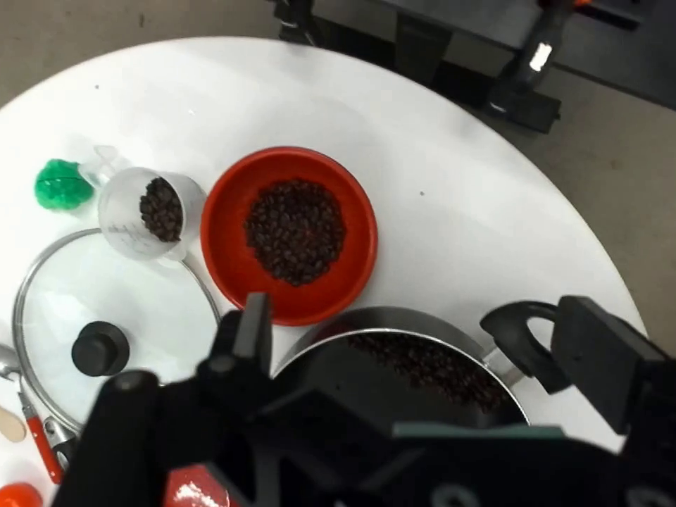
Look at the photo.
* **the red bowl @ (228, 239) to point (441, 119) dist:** 23 centimetres
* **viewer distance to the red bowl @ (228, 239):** 46 centimetres
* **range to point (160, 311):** 55 centimetres
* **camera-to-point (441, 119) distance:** 48 centimetres
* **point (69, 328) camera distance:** 56 centimetres
